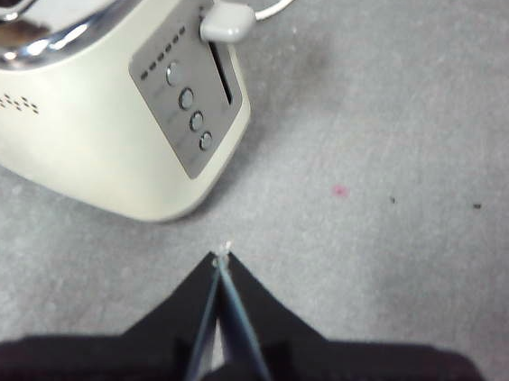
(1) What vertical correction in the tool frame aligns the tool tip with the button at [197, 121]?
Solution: 12mm up.
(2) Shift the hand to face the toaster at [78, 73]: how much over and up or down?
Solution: 71mm to the left / 50mm up.
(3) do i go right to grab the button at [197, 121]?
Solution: No.
